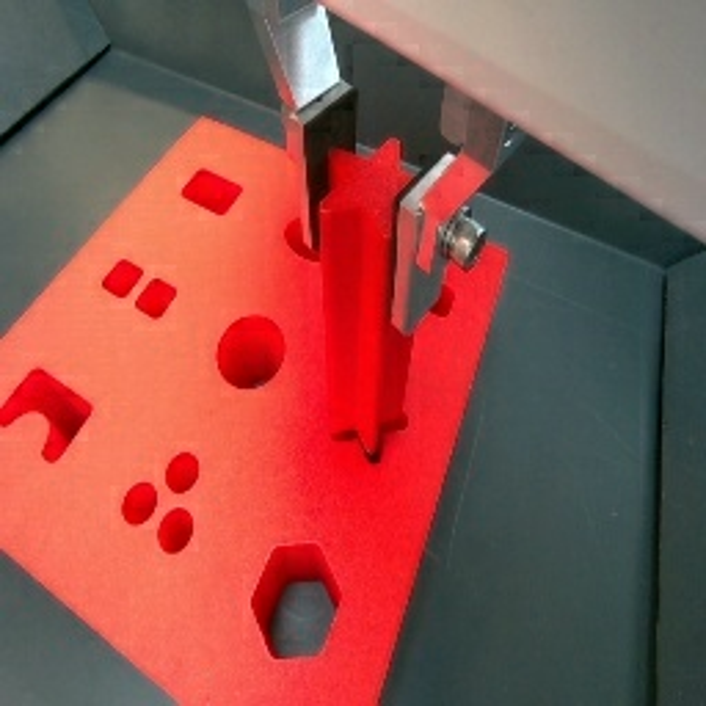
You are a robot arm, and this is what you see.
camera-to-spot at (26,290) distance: 11.9 in
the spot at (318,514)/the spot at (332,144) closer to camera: the spot at (332,144)
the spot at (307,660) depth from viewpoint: 6.4 in
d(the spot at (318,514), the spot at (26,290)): 10.1 in
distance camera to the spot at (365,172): 5.1 in
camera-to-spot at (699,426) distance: 9.3 in
